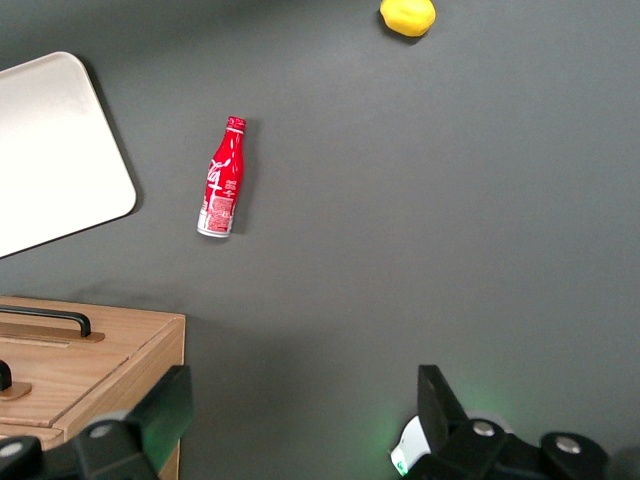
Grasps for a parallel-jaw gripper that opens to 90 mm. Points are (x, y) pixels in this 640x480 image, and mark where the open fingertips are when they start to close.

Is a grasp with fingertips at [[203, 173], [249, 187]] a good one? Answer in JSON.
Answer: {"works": true}

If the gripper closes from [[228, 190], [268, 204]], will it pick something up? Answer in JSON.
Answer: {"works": false, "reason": "finger_hits_object"}

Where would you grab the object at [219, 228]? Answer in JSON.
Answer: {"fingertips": [[205, 172], [248, 183]]}

